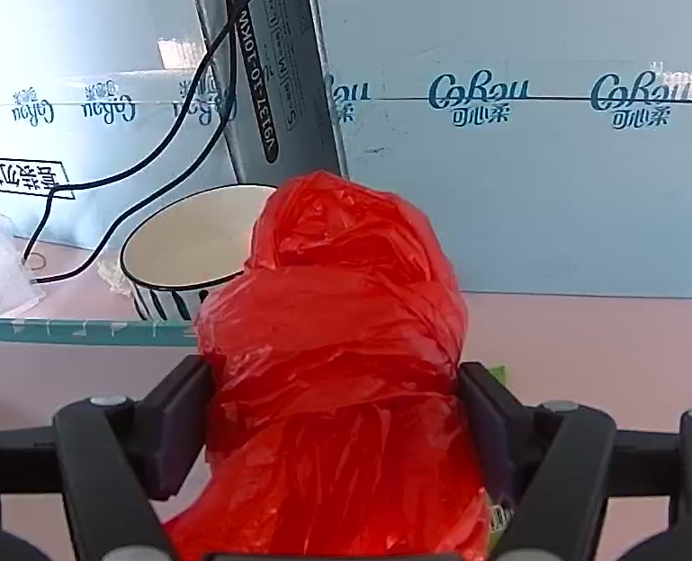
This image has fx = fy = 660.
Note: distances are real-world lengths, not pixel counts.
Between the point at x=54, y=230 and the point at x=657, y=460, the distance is 21.5 inches.
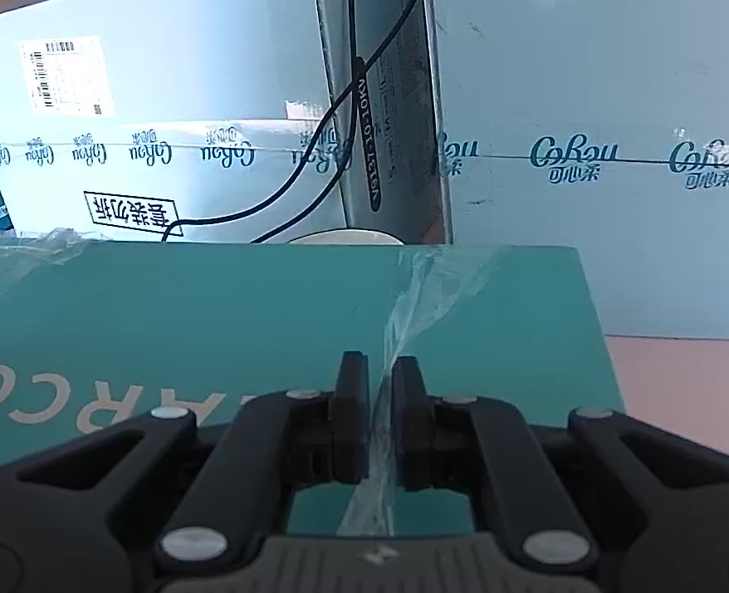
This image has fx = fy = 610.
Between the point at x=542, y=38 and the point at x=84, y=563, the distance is 13.4 inches.
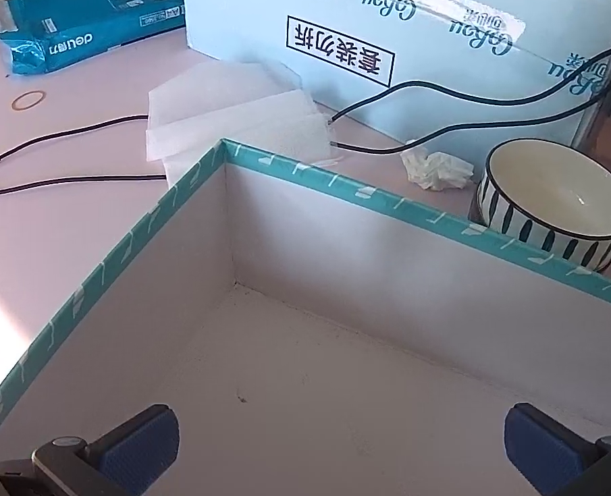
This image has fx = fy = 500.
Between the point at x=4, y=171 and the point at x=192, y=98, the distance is 7.8 inches.
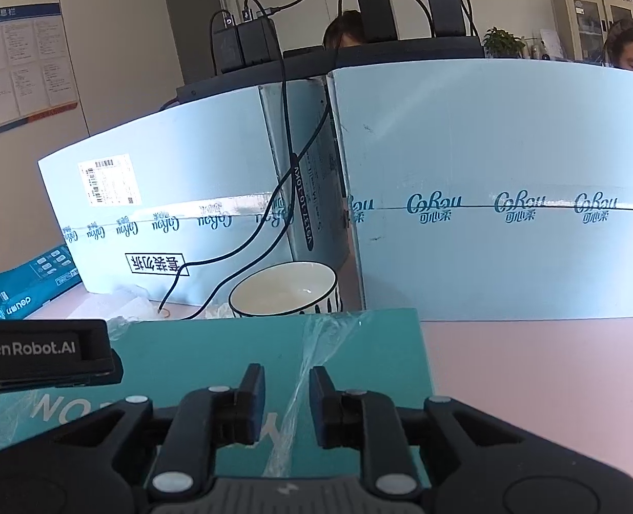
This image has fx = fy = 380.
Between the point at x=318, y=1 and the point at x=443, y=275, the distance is 157.4 inches.
